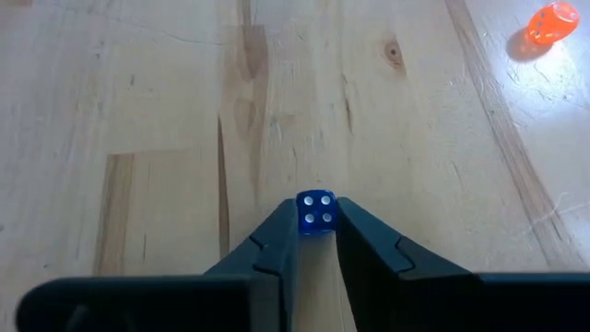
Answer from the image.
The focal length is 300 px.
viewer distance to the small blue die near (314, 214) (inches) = 4.1
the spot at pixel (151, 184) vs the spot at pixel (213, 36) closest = spot at pixel (151, 184)
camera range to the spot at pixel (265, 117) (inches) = 5.0
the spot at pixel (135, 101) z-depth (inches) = 5.0
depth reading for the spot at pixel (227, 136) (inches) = 4.9
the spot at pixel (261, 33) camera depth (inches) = 5.7
